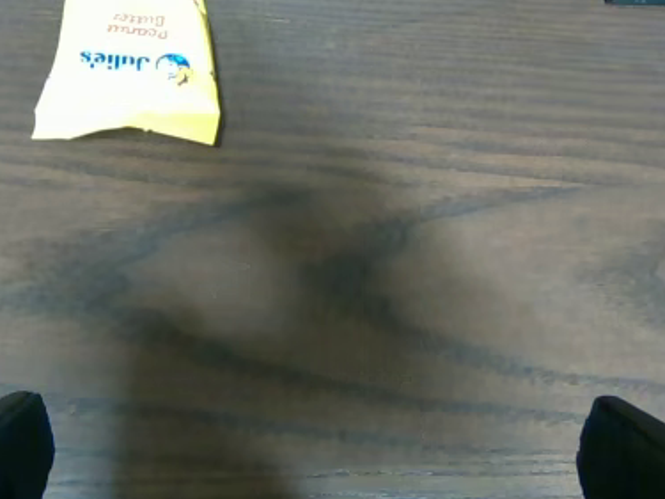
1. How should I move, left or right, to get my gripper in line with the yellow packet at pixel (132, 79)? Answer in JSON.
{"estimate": "left"}
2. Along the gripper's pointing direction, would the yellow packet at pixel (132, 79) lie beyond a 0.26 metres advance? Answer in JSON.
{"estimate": false}
